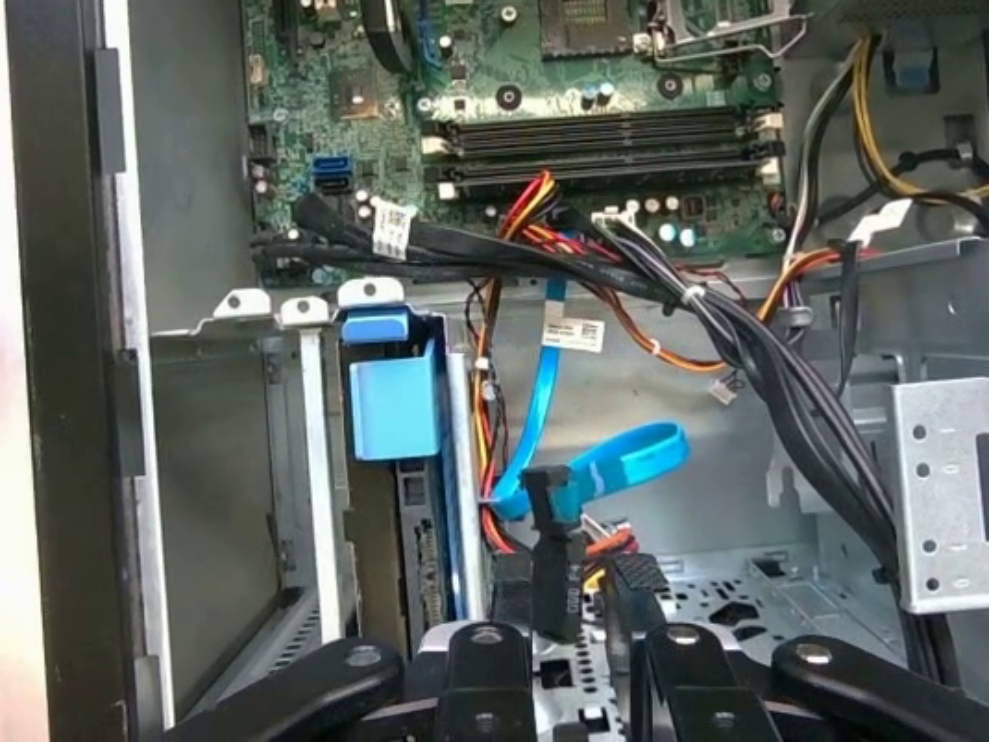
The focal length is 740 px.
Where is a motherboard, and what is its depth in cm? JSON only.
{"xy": [474, 21], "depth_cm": 34.0}
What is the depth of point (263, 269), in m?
0.324
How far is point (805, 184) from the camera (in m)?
0.334
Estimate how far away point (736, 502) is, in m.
0.351
